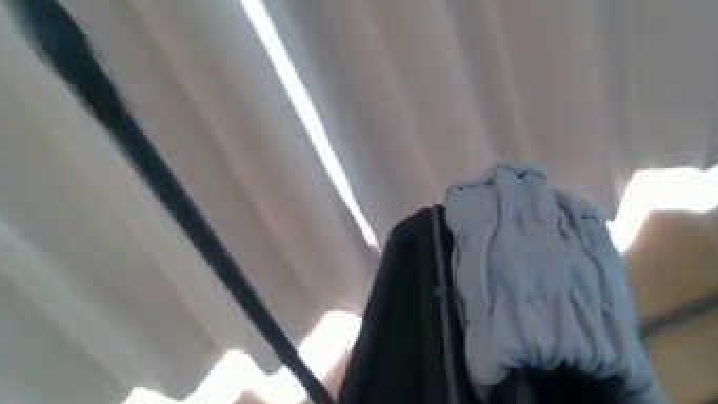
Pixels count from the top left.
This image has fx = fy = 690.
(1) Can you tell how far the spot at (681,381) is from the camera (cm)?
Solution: 102.1 cm
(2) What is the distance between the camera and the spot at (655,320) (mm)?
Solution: 1097 mm
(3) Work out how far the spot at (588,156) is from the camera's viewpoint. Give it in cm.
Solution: 107.2 cm
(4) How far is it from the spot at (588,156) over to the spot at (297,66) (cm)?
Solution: 48.9 cm
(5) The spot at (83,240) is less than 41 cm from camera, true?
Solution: No
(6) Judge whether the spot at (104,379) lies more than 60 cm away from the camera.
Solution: Yes
